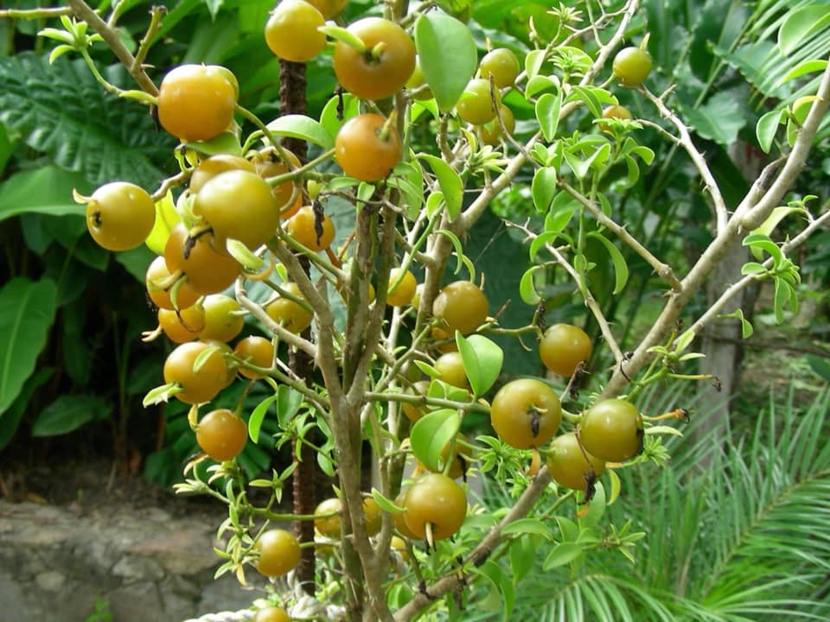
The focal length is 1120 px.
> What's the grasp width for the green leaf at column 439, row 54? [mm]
18 millimeters.
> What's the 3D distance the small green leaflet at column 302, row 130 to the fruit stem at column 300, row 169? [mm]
38 millimeters.
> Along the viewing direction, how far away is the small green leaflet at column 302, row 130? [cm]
38.8 centimeters.
